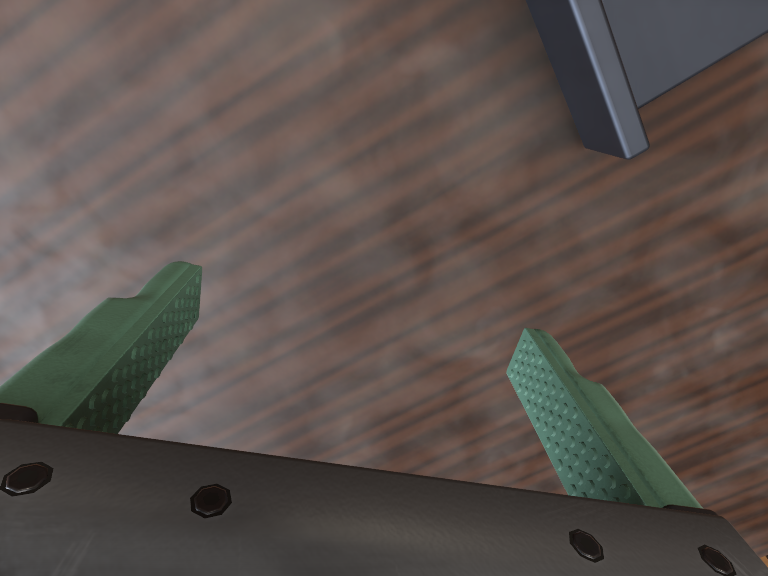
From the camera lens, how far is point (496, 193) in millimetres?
212

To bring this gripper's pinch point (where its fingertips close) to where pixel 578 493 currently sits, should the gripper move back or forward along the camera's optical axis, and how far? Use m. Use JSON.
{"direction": "back", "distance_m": 0.042}

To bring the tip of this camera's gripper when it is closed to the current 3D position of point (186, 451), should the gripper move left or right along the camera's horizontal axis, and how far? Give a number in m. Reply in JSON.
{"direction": "left", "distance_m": 0.020}

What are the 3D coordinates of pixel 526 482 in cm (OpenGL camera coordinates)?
(9.6, -13.0, -29.4)

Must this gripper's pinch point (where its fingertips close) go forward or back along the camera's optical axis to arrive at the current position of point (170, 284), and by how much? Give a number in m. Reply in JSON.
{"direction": "back", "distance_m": 0.028}

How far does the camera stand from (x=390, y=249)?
22.1 cm

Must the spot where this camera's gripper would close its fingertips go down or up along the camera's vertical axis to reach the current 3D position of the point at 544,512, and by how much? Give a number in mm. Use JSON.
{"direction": "down", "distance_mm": 21}

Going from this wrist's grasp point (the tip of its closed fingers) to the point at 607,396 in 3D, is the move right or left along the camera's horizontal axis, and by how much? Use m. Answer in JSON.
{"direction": "right", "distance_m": 0.069}

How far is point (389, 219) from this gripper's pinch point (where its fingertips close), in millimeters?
78

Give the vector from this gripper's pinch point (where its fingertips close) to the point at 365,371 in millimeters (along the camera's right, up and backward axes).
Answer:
(-4, -36, -99)

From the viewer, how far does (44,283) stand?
0.723 feet

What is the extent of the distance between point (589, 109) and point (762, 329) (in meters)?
0.181

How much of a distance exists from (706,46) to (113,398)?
246 mm

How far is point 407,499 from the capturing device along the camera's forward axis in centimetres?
6.1

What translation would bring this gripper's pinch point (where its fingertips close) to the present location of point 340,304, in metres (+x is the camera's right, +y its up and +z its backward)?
(-0.017, 0.003, -0.081)

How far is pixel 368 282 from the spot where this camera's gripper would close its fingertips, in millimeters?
77

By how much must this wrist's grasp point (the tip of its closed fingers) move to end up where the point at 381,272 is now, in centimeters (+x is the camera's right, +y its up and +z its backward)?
(0.5, 2.0, -7.4)

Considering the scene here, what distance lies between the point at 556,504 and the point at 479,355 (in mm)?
186

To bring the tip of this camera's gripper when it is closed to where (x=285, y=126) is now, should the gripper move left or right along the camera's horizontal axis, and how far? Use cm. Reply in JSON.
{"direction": "left", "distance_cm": 3.7}

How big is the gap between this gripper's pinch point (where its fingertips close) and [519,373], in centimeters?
5.6
